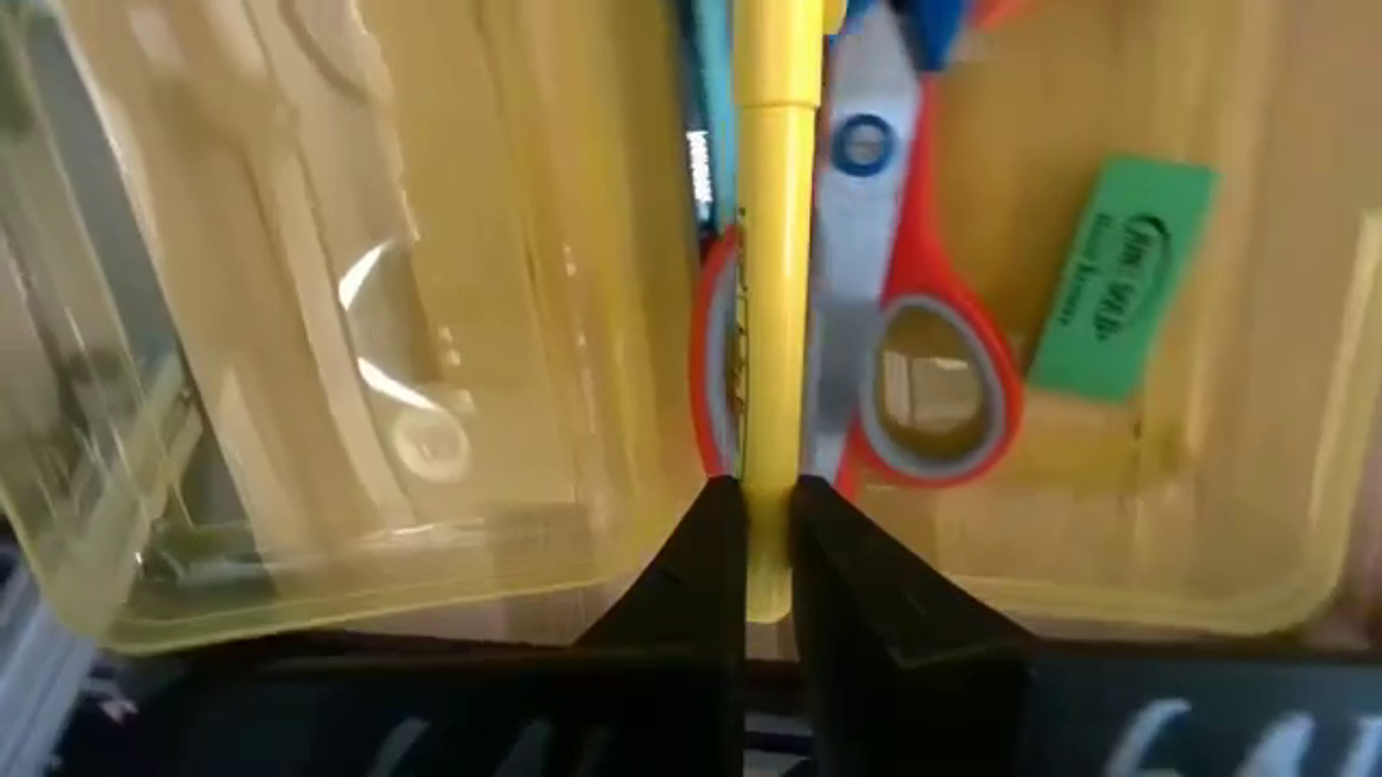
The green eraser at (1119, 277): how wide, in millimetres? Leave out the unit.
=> 20
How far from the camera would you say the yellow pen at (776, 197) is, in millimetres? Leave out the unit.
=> 88
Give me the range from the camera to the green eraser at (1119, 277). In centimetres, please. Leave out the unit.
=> 13.1
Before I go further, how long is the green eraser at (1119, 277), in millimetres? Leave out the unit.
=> 45
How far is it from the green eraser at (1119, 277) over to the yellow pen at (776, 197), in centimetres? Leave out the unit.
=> 8.2
